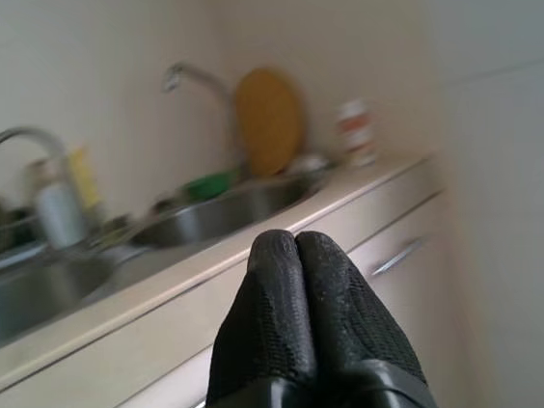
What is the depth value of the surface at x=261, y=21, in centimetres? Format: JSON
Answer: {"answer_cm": 91.3}
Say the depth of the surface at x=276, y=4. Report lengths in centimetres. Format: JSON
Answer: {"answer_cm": 87.5}
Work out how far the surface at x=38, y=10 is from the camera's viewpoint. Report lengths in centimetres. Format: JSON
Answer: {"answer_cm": 80.8}
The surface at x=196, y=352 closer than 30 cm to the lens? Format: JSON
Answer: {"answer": false}
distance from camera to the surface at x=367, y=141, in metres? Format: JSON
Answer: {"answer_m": 0.797}
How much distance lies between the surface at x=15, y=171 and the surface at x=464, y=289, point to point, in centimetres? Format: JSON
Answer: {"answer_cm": 95.3}
